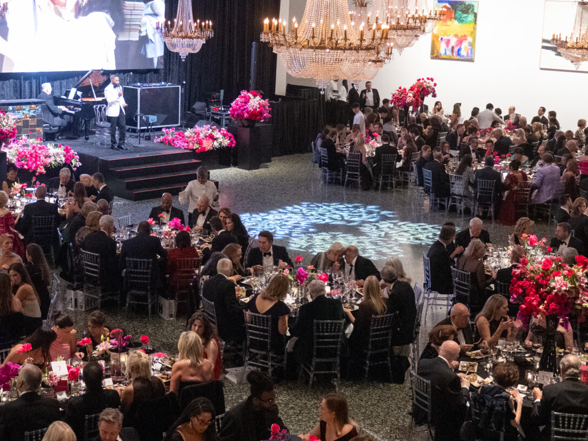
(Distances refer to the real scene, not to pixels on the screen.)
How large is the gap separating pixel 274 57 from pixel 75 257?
14.1 meters

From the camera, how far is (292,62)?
875 centimetres

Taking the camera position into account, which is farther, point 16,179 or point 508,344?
point 16,179

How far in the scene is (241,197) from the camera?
1872 cm

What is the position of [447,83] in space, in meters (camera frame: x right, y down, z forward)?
(3.58, -3.23, 25.94)

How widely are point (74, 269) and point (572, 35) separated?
26.6 ft

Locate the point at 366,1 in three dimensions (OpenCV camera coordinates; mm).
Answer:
(570, -1767, 8784)

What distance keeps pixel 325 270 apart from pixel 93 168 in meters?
8.37

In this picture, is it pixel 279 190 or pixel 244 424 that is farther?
pixel 279 190

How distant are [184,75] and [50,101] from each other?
4.08 meters

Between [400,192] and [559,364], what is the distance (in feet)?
38.9

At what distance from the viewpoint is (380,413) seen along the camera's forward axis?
9454 millimetres

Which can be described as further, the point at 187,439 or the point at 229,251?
the point at 229,251

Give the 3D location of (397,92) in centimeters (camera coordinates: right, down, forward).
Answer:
(227, -286, 2442)

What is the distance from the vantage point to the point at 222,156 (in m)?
21.7

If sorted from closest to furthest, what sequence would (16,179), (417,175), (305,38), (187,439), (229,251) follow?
(187,439) < (305,38) < (229,251) < (16,179) < (417,175)

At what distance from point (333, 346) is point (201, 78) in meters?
15.5

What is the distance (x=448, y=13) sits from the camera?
25.6m

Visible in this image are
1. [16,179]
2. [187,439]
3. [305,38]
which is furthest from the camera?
[16,179]

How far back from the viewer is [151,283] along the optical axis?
11.7 metres

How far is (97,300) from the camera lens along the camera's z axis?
12.0 metres

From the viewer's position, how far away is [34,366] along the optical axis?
709 centimetres

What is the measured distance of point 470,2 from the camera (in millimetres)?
25226
